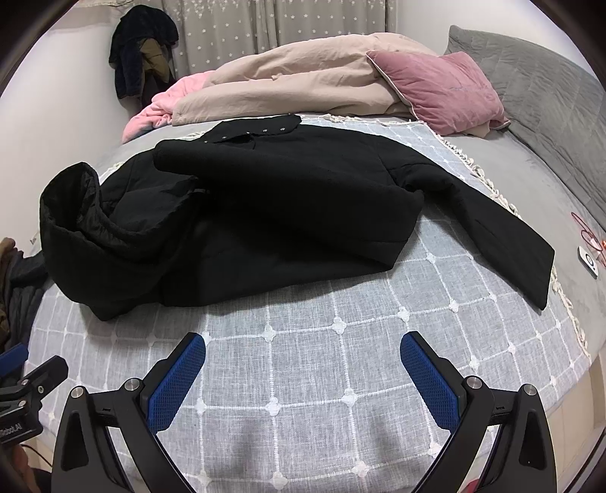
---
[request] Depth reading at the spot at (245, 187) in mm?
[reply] 204 mm
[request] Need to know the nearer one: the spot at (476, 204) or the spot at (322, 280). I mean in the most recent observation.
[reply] The spot at (322, 280)
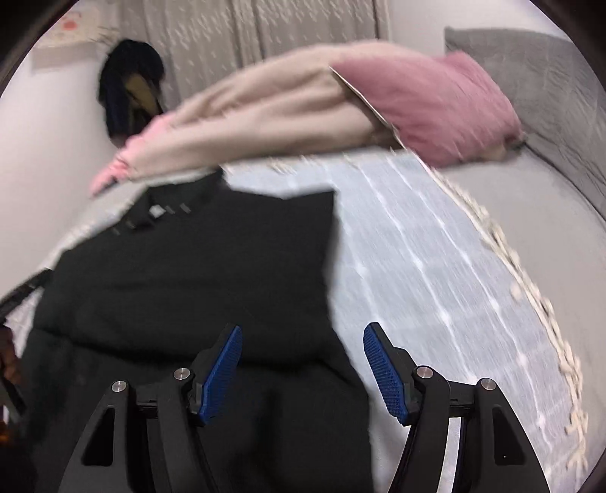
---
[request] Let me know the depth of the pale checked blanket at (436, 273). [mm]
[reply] 226 mm
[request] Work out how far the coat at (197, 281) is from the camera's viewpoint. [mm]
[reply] 217 mm
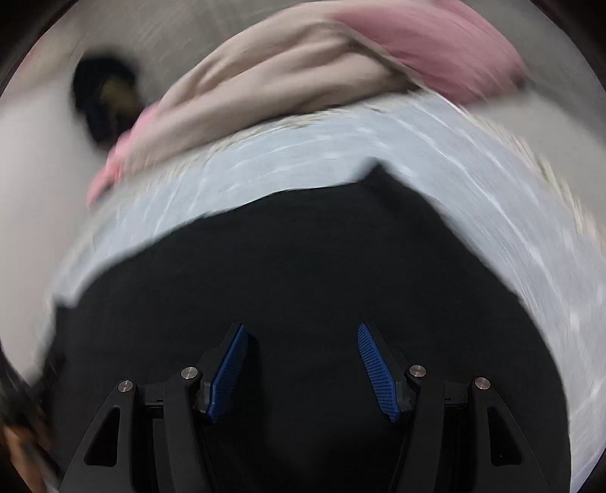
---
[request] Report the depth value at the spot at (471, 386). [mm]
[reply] 61 mm
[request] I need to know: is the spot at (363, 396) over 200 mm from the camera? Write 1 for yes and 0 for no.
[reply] 0
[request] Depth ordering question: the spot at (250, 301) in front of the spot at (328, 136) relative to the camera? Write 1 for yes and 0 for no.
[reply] 1
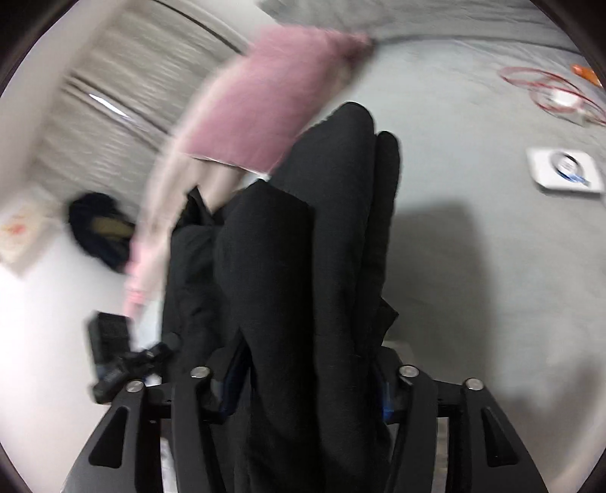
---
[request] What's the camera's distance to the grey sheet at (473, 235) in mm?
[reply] 180 mm
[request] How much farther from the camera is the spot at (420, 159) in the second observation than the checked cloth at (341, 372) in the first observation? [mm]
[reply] 209 mm
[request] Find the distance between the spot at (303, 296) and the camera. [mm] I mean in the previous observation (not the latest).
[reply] 149 mm
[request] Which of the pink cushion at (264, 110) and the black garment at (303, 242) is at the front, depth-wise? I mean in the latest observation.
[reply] The black garment
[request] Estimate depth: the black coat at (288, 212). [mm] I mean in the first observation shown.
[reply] 220 mm
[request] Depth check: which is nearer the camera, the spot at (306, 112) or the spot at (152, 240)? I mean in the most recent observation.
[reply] The spot at (306, 112)
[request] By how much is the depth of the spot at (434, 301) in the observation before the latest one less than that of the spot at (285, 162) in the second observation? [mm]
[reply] 355 mm
